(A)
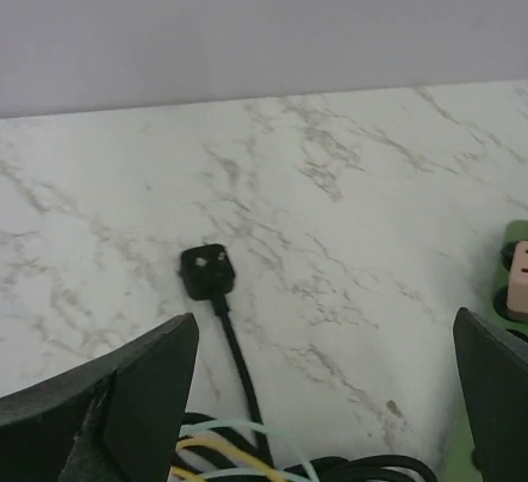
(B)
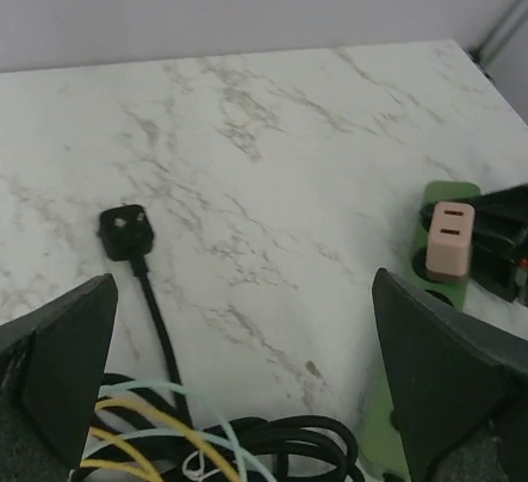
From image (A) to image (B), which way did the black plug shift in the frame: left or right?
left
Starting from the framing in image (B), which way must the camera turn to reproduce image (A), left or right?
left
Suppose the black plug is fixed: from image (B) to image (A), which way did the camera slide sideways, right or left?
left
